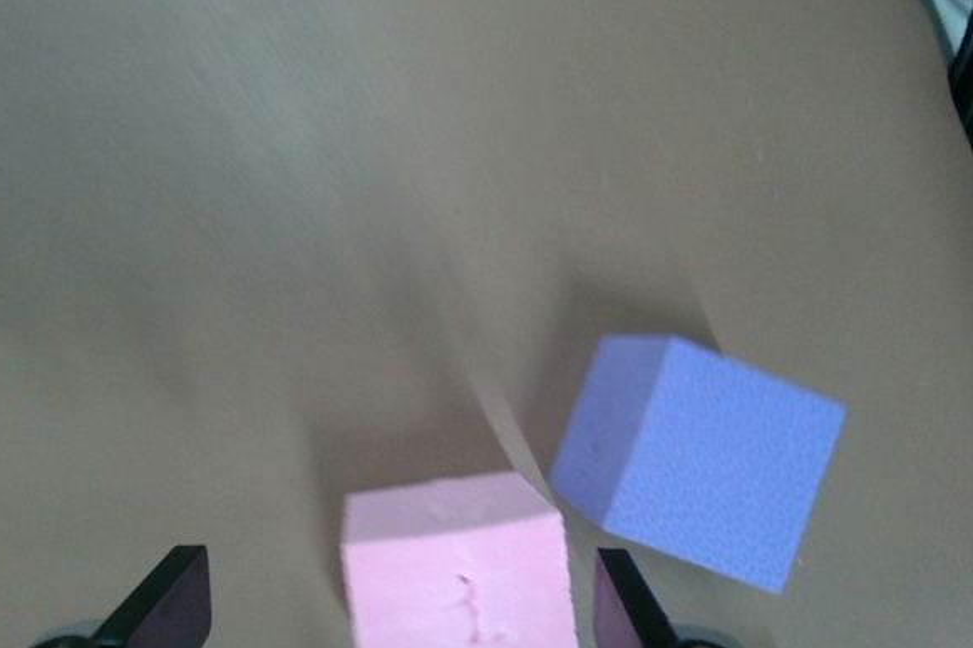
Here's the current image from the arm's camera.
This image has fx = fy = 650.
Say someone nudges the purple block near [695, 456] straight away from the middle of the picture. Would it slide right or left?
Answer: Right
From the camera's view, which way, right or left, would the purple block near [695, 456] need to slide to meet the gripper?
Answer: Left
